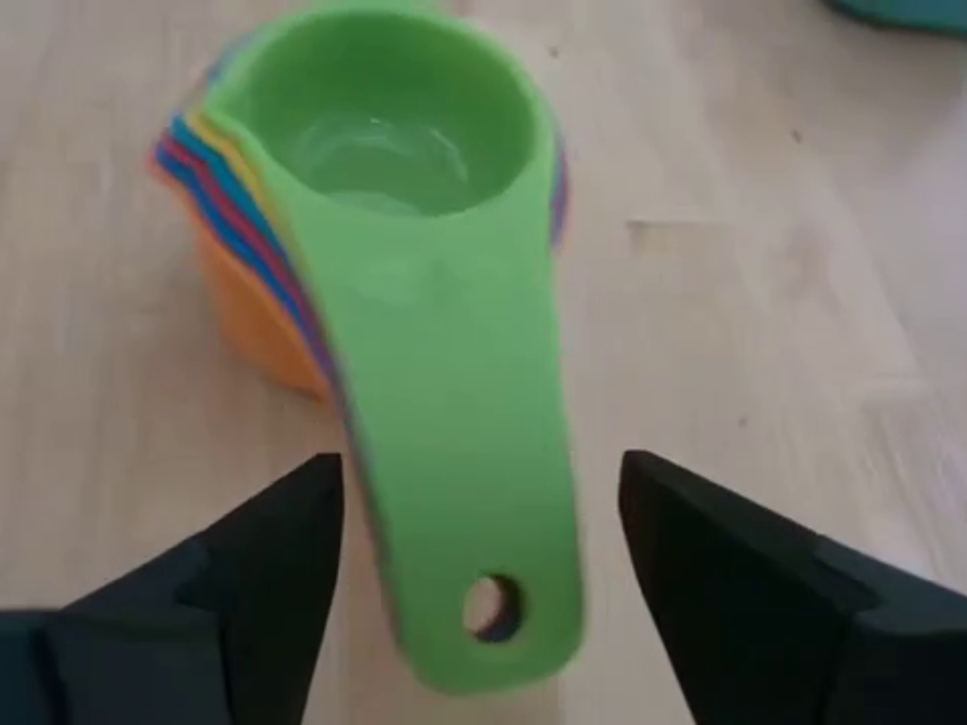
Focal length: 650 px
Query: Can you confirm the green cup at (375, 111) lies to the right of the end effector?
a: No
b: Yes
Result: a
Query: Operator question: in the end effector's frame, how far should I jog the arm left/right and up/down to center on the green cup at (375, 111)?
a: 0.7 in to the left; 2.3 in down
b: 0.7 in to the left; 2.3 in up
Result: b
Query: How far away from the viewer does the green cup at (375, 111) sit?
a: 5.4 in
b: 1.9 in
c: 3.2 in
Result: a
